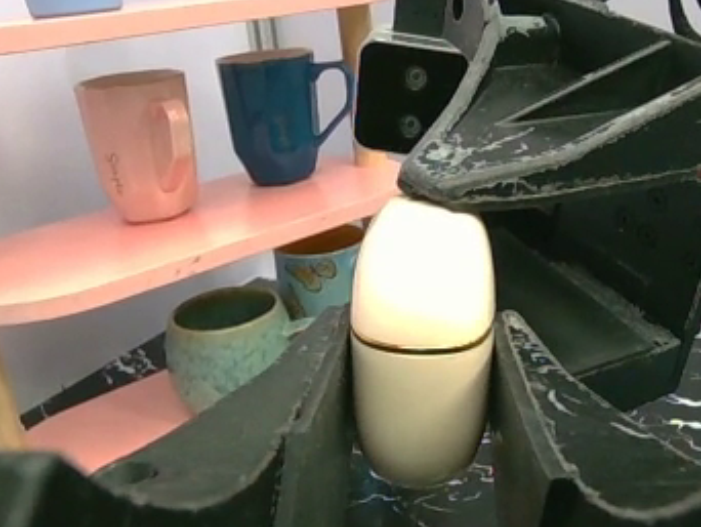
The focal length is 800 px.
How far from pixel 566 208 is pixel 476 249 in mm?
94

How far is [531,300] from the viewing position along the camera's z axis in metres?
0.194

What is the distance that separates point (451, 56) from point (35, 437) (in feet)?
1.838

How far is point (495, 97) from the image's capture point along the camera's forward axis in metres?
0.170

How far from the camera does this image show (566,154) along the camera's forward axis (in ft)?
0.469

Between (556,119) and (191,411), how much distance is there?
56.4 cm

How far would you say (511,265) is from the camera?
0.206 m

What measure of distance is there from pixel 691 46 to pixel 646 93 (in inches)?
0.54

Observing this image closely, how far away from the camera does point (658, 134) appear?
149mm

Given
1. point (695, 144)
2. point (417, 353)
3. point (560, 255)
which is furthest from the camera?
point (560, 255)

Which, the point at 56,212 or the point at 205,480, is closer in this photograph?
the point at 205,480

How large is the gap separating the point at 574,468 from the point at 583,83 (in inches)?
4.24

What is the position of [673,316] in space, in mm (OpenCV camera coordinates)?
(79, 13, 189)

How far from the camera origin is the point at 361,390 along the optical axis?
12.7 centimetres

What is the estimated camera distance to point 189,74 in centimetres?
91.9

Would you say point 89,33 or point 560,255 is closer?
point 560,255

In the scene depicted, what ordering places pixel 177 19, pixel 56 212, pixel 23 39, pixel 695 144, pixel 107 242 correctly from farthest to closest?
pixel 56 212, pixel 107 242, pixel 177 19, pixel 23 39, pixel 695 144

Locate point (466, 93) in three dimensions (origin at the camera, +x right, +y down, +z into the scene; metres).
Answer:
(0.024, -0.036, 0.165)

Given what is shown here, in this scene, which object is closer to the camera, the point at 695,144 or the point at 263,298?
the point at 695,144

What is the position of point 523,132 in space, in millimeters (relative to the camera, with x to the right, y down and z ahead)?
(34, -26, 154)

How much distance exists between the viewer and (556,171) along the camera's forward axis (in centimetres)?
14.0

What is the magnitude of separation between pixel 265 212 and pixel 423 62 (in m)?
0.394

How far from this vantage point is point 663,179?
0.510ft
